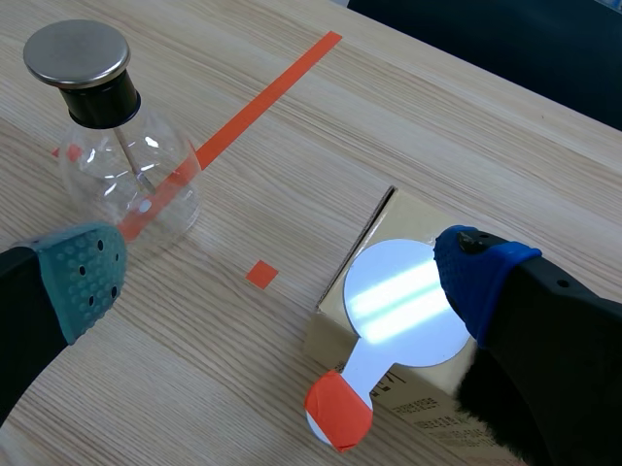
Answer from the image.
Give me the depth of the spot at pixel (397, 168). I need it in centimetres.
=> roughly 37.9 centimetres
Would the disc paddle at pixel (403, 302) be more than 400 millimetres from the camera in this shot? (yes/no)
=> no
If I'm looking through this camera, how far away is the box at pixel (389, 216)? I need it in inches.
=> roughly 8.8 inches
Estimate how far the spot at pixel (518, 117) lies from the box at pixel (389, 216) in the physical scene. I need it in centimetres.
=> roughly 31.4 centimetres
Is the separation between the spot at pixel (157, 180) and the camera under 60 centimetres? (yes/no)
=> yes
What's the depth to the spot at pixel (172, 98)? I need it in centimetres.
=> roughly 39.4 centimetres
